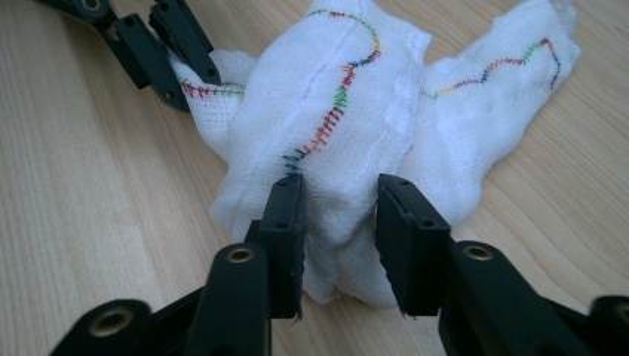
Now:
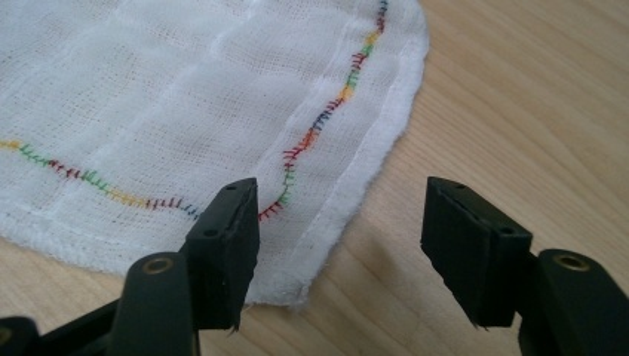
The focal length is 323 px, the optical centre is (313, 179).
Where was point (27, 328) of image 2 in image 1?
on the gripper
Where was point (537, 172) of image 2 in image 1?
out of view
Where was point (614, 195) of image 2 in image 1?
out of view
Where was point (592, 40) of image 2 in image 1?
out of view
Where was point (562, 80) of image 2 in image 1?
out of view
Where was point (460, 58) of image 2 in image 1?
out of view
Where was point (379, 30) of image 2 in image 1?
out of view
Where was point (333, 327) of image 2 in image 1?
out of view
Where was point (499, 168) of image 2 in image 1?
out of view
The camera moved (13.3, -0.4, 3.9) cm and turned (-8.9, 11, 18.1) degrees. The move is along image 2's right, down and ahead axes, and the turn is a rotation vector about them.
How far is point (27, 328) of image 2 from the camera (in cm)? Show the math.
In image 1: it moves with the camera, so can't triangulate
Depth: about 5.3 cm
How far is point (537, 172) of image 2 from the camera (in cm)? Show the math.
In image 1: out of view, so can't triangulate
Depth: about 14.1 cm
